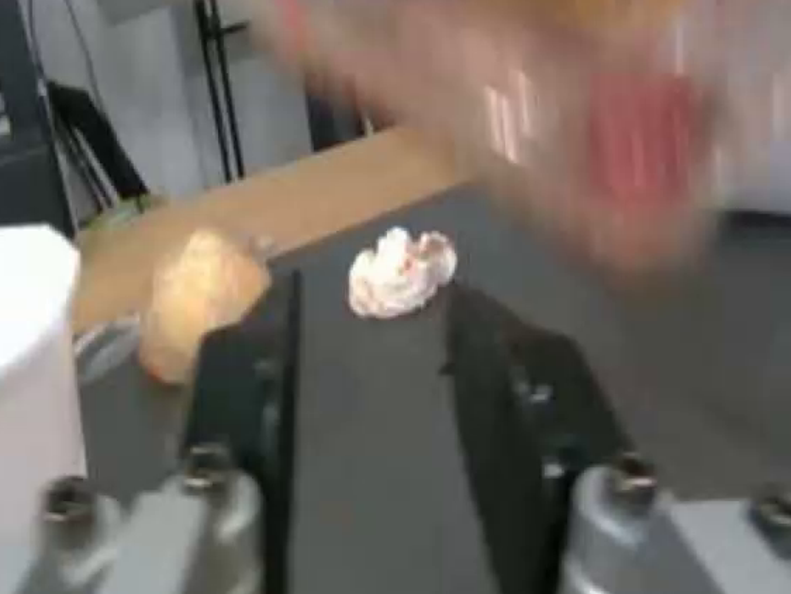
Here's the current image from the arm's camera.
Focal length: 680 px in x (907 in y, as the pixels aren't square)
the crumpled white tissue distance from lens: 40.1cm
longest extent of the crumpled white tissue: 6.7cm
